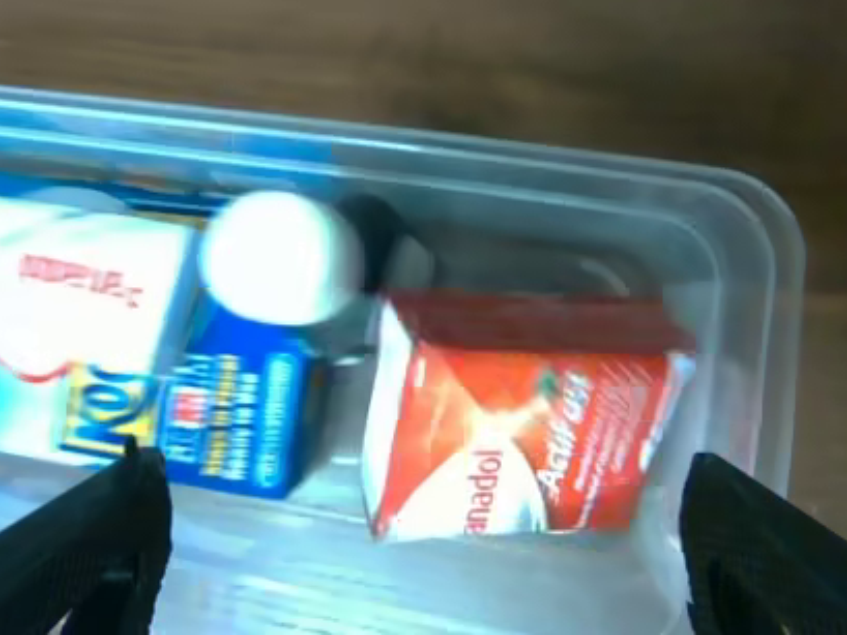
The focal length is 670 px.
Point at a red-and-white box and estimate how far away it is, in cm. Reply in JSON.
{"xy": [524, 408], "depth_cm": 18.5}
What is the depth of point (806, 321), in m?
0.241
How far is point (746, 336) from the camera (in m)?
0.161
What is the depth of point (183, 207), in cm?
23.5
